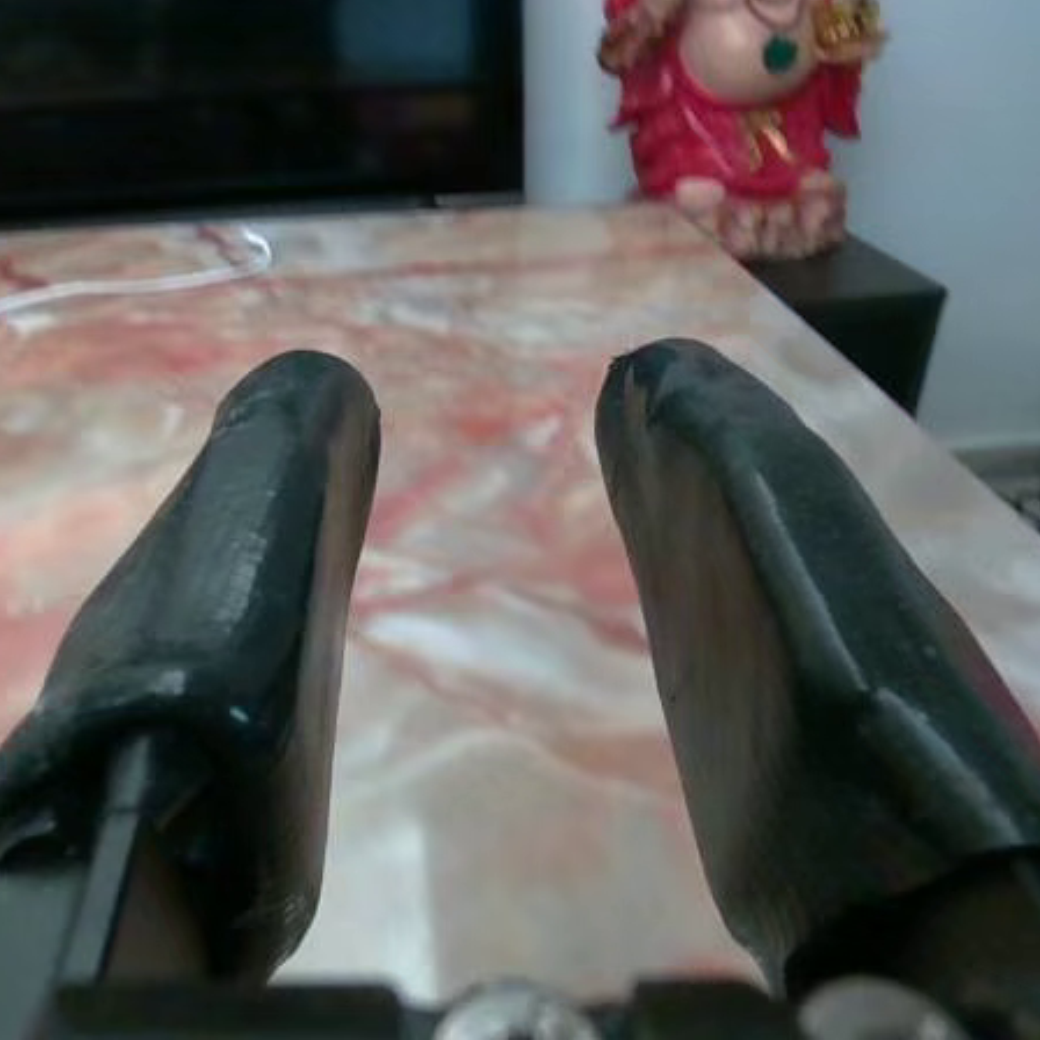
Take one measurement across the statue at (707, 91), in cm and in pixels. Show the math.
Real size ≈ 23.6 cm
Endpoints: (623, 91), (857, 91)
Size in pixels = 857 - 623 = 234 px
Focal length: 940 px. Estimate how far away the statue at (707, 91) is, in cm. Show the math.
Distance from the camera = focal length · real size / size in pixels = 940 · 23.6 / 234 = 94.8 cm
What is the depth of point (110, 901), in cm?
6.6
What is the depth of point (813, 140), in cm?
94.0
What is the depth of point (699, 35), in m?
0.925
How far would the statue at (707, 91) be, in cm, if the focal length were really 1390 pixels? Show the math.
Distance from the camera = focal length · real size / size in pixels = 1390 · 23.6 / 234 = 140.2 cm
